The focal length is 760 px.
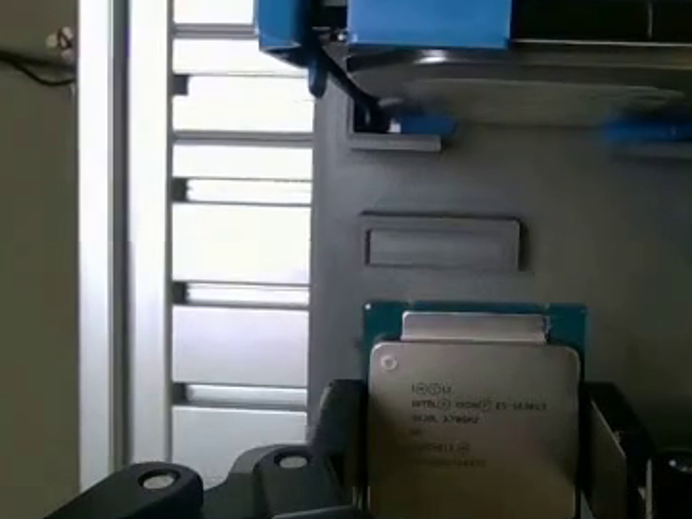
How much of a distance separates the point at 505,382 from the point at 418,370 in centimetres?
1.6

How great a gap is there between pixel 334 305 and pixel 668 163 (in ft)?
0.42

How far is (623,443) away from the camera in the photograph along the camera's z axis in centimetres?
11.6

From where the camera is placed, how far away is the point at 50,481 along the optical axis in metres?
1.20

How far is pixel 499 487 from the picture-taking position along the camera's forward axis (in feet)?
0.45

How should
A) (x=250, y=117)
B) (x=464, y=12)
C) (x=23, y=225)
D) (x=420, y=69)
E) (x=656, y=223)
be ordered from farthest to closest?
(x=23, y=225)
(x=250, y=117)
(x=656, y=223)
(x=420, y=69)
(x=464, y=12)

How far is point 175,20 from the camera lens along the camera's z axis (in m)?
0.27

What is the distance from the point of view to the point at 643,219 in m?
0.26

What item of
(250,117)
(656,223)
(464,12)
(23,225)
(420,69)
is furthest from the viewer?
(23,225)

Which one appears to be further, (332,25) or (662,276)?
(662,276)

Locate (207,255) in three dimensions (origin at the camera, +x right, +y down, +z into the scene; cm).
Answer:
(-5.1, -0.2, 28.6)

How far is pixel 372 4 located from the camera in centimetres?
11.2

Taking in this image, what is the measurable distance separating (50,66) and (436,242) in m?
1.02

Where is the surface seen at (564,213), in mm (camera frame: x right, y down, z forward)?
(76, -16, 258)

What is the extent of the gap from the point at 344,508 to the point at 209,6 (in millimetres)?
223

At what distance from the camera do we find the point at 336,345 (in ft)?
0.90

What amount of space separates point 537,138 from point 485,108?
61mm

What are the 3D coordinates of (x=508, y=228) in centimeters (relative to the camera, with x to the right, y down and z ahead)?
(5.5, -1.0, 25.2)

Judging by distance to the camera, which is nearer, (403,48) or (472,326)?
(403,48)

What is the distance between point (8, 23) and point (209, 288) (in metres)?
1.01

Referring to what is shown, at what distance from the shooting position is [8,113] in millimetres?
1131

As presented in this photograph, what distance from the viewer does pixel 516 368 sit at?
0.14 m

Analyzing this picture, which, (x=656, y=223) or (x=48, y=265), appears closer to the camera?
(x=656, y=223)
